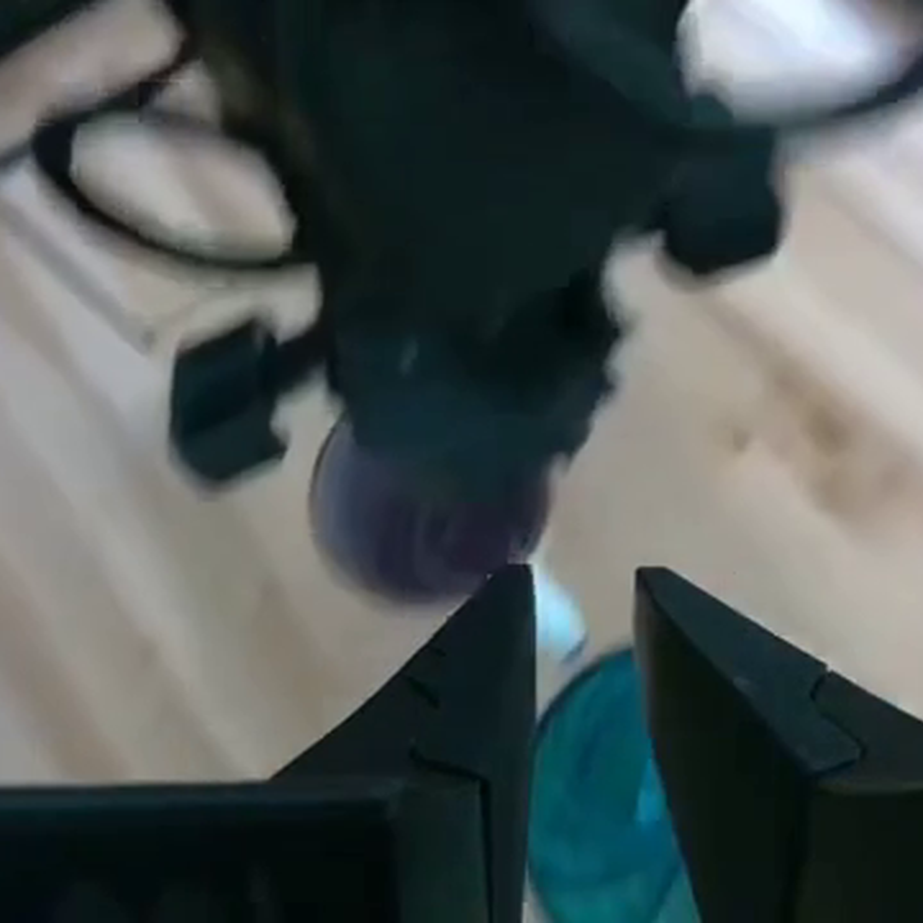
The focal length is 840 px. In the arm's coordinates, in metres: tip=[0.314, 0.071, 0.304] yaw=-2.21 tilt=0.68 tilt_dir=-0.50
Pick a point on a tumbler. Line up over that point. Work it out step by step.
Tumbler: at (606, 773)
Going straight down, the gripper lands at: (620, 697)
Gap right in the image ~ -0.006 m
Gap up in the image ~ -0.033 m
Image right, in the arm's axes = (cos(yaw), sin(yaw)) = (cos(-2.21), sin(-2.21)) = (-0.597, -0.803)
Image up, in the arm's axes = (-sin(yaw), cos(yaw)) = (0.803, -0.597)
Move = gap right * image right + gap up * image up = -0.006 * (-0.597, -0.803) + (-0.033) * (0.803, -0.597) = (-0.023, 0.025) m
New position = tip + move = (0.314, 0.071) + (-0.023, 0.025) = (0.291, 0.096) m
Length of the move = sqrt((-0.023)**2 + 0.025**2) = 0.034 m
Already lined up (within 0.02 m)? 0.034 >= 0.02, so no
